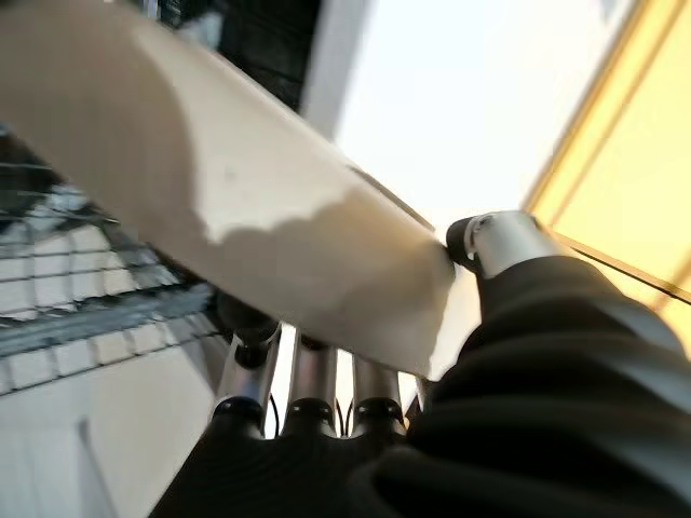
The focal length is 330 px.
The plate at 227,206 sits 7.5 centimetres from the camera.
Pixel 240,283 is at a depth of 7.6 centimetres.
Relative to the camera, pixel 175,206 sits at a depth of 7.2 centimetres.
